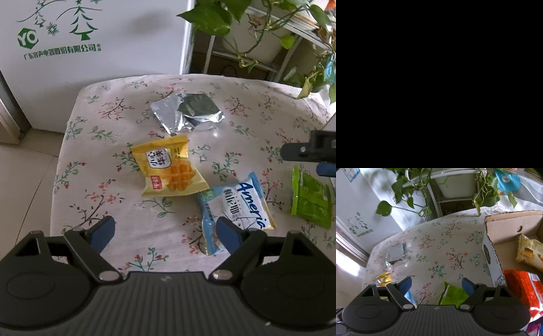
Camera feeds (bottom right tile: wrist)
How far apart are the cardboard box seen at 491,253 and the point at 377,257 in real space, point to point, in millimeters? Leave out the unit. 357
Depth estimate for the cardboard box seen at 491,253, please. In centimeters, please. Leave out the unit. 14.0
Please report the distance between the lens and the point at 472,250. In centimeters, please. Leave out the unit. 21.1
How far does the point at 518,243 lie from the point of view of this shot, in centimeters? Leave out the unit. 14.6
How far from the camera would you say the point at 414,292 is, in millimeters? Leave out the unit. 197
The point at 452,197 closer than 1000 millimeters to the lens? Yes
